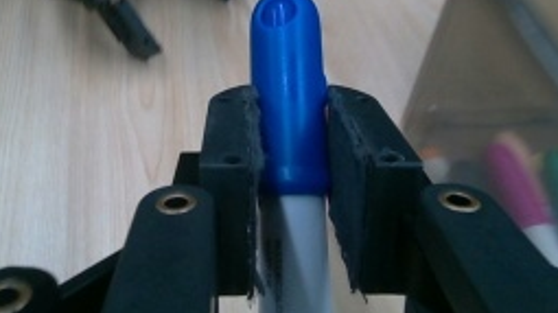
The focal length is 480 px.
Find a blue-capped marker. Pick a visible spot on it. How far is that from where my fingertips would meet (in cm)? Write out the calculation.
Where the fingertips would meet: at (288, 120), depth: about 11.2 cm
Blue-capped marker: at (287, 77), depth: about 9.6 cm
Ahead = object depth - fingertip depth = 9.6 - 11.2 = -1.6 cm
Right of the fingertips: about -0.1 cm
Down from the fingertips: about -0.9 cm
Total distance = sqrt(ahead^2 + right^2 + down^2) = sqrt((-1.6)^2 + (-0.1)^2 + (-0.9)^2) = 1.8 cm
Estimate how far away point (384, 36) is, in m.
0.34
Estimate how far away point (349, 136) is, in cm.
8.1
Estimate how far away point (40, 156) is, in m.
0.25
